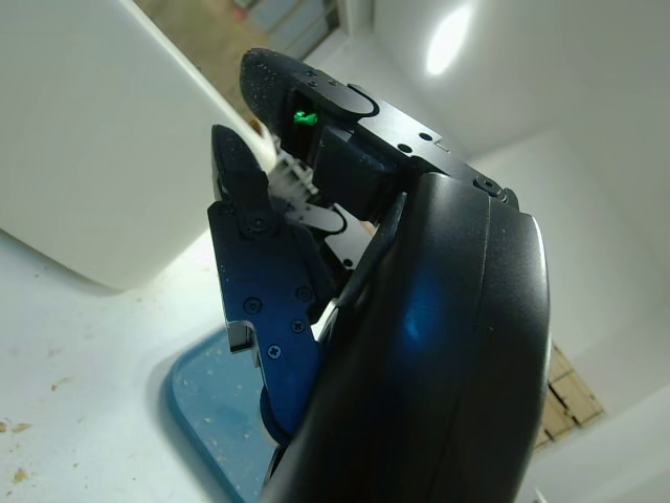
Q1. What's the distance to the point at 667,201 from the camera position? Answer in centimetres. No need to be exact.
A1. Maybe 223 centimetres.

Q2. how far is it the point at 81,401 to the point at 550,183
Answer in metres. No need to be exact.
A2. I'd say 3.53 metres.

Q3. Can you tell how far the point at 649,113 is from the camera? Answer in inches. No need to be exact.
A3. Close to 78 inches.

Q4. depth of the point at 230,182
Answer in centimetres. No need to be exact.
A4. 9 centimetres from the camera.

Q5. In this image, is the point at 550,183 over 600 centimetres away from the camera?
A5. no

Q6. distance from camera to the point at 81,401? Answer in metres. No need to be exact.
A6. About 0.18 metres from the camera.

